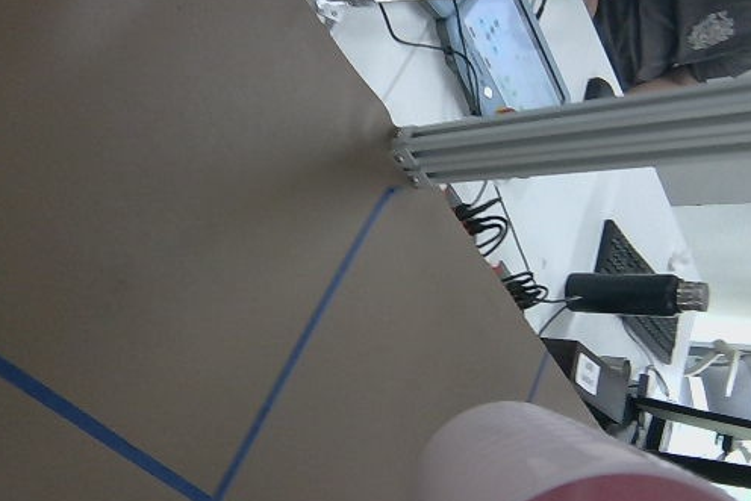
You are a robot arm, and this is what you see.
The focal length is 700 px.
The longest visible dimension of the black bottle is 0.23 metres.
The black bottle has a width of 0.07 metres.
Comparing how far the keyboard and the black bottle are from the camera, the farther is the keyboard.
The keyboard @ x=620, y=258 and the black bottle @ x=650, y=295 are 0.24 metres apart.
